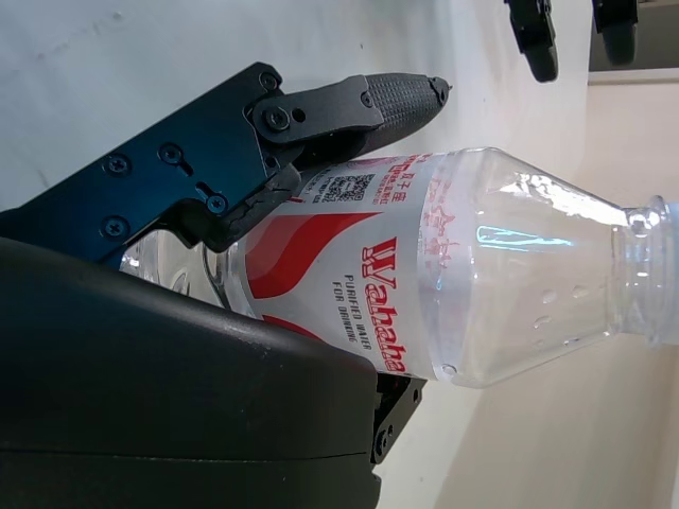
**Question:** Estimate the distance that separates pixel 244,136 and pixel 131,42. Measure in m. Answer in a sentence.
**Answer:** The real-world distance between pixel 244,136 and pixel 131,42 is approximately 0.101 meters.

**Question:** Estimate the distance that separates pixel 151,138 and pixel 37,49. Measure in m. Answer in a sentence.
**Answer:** The real-world distance between pixel 151,138 and pixel 37,49 is approximately 0.091 meters.

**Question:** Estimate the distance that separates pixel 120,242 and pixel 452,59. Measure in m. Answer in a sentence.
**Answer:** The real-world distance between pixel 120,242 and pixel 452,59 is approximately 0.336 meters.

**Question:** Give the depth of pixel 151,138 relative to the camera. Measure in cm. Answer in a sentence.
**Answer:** The distance between the lens and pixel 151,138 is 7.2 centimeters.

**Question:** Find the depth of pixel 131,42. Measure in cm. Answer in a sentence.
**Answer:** From the lens, pixel 131,42 is about 14.6 centimeters away.

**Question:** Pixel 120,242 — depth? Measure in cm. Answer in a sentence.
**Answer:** The estimated depth of pixel 120,242 from the camera is 6.8 centimeters.

